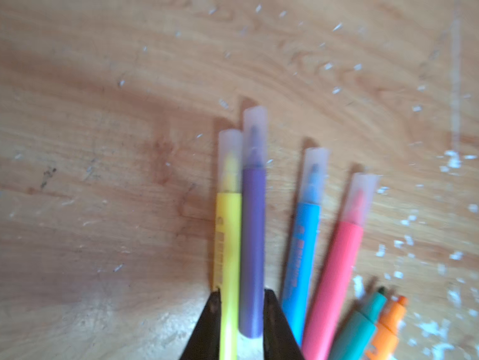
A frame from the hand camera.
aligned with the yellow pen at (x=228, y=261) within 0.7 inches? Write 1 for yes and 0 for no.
1

